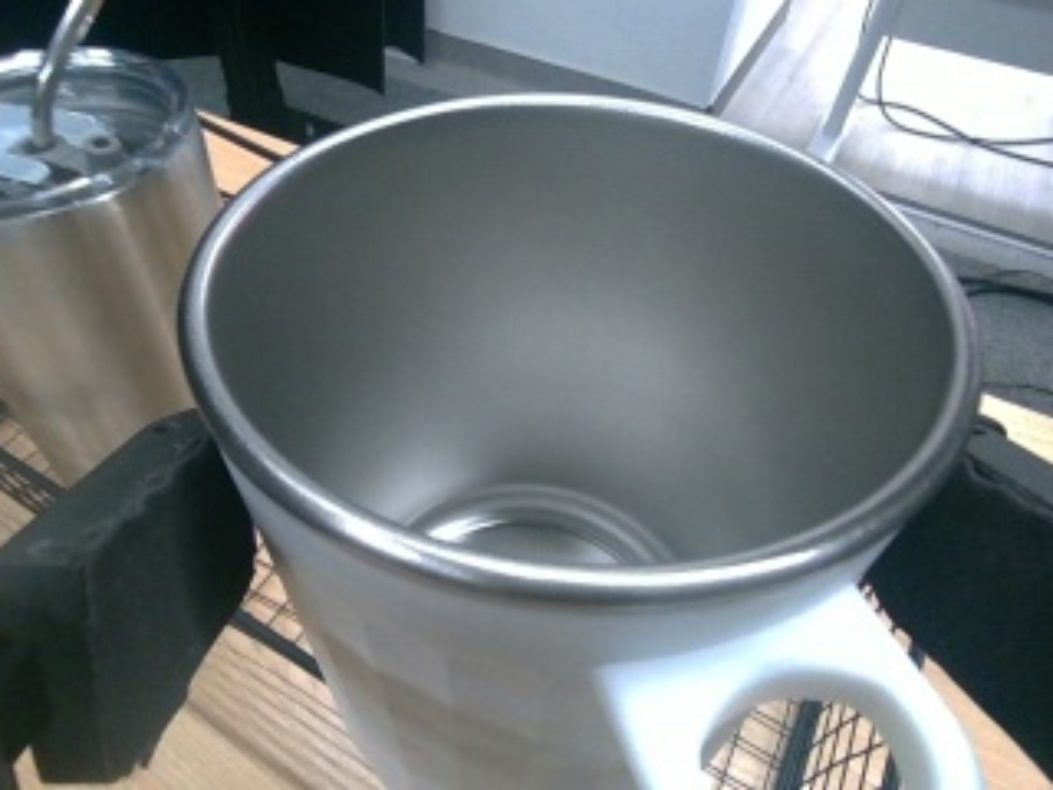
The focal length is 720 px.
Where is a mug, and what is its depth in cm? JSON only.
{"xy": [577, 343], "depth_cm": 12.6}
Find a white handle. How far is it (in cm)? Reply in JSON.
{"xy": [824, 656], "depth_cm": 5.8}
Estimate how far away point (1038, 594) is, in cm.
6.9
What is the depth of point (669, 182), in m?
0.104
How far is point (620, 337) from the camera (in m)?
0.123
